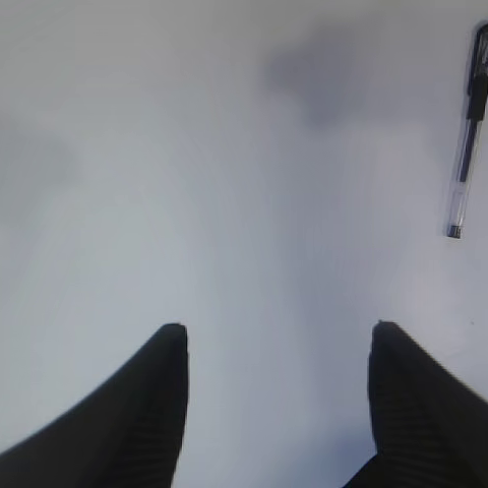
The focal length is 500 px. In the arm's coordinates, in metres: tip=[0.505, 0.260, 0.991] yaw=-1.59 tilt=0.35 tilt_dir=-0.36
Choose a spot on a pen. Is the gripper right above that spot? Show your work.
Pen: pixel (486, 36)
Where the gripper would land: (235, 262)
Offset right in the picture ≈ 0.171 m
Offset up in the picture ≈ 0.156 m
Picture right, in the arm's axes = (cos(yaw), sin(yaw)) = (cos(-1.59), sin(-1.59)) = (-0.019, -1.000)
Picture up, in the arm's axes = (-sin(yaw), cos(yaw)) = (1.000, -0.019)
Move = offset right × picture right + offset up × picture up = 0.171 × (-0.019, -1.000) + 0.156 × (1.000, -0.019) = (0.153, -0.174) m
New position = tip + move = (0.505, 0.260) + (0.153, -0.174) = (0.658, 0.086) m
Length of the move = √(0.153² + (-0.174)²) = 0.232 m
Lined up (within 0.02 m)? 0.232 ≥ 0.02, so no
